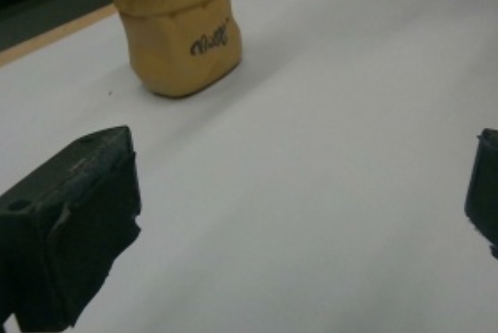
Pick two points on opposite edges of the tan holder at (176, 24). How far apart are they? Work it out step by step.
True span ≈ 7.1 cm
Edges: (125, 28), (229, 6)
Span in pixels = √((229 - 125)² + (28 - 6)²) = 106 px
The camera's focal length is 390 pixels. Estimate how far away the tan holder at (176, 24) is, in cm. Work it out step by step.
Distance from the camera = focal length · true span / span in pixels = 390 · 7.1 / 106 = 26.1 cm
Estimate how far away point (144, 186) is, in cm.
21.5
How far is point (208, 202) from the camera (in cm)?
19.9
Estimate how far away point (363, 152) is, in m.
0.213
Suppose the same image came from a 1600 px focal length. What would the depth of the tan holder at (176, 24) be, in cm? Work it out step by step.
Distance from the camera = focal length · true span / span in pixels = 1600 · 7.1 / 106 = 107.2 cm
